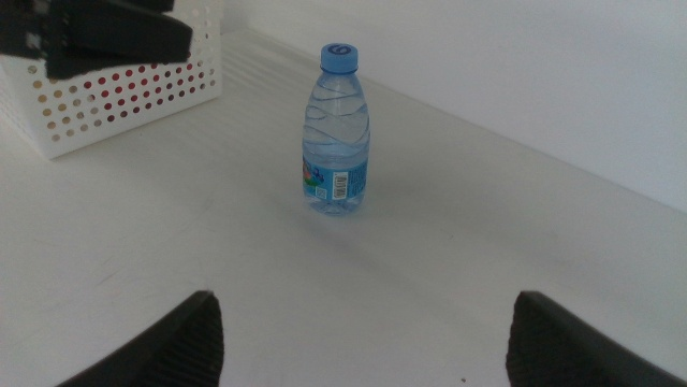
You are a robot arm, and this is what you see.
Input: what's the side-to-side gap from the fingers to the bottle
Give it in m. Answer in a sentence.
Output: Taken left-right from the claw, the bottle is located 0.013 m left.
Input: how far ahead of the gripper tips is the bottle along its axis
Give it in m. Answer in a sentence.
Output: The approach depth from the fingertips to the bottle is about 0.318 m.
